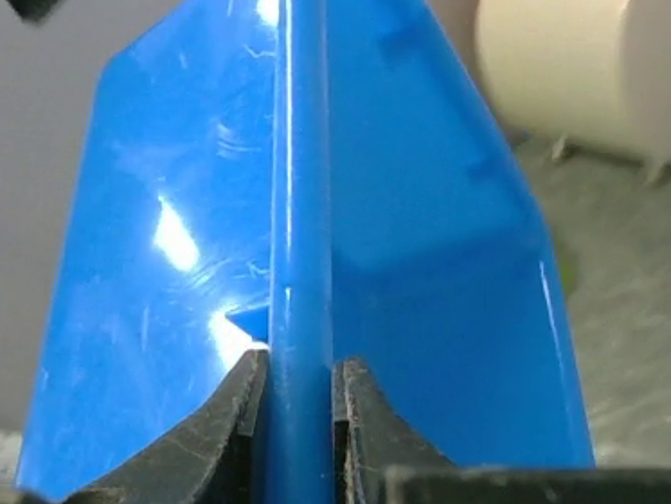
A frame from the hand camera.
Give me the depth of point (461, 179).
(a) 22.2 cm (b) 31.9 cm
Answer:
(b)
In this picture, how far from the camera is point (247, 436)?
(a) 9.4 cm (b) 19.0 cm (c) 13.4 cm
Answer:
(a)
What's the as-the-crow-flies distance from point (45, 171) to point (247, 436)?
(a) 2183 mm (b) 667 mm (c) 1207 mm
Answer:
(b)
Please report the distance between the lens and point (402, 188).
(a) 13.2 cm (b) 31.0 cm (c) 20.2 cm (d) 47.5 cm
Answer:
(b)
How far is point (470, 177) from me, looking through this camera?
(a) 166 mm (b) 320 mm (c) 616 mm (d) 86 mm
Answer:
(b)
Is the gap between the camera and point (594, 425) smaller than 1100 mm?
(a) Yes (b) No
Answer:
(a)
